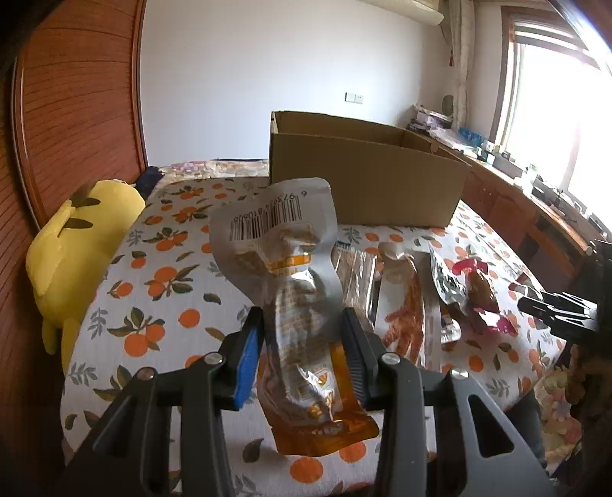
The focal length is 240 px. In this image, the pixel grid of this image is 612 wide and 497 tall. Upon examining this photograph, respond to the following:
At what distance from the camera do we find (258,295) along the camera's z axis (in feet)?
0.363

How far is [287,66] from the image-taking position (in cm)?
144.1

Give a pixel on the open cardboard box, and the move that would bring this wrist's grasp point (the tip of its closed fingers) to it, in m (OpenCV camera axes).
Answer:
(363,172), offset (0.072, -0.134, 0.140)

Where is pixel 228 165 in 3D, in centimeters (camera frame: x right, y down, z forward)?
(-40.2, -46.5, 114.0)

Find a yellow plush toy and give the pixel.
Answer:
[76,249]

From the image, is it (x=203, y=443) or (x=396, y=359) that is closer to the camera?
(x=203, y=443)

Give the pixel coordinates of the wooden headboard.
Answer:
[76,115]

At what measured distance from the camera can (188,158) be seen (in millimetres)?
1785

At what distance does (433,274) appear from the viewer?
8.04 inches

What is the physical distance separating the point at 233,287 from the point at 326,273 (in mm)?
140

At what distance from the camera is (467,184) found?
1.323 m

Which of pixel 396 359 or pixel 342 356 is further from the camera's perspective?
pixel 342 356

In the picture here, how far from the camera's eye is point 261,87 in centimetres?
152.8

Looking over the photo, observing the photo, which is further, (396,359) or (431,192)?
(431,192)

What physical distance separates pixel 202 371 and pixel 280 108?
80.41 inches

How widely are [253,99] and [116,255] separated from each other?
1.855 metres

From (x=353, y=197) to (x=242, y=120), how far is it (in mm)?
1824

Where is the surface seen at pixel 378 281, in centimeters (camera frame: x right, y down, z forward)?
(6.9, 2.6, 21.1)

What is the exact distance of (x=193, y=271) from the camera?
230 mm

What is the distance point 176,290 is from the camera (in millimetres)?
207
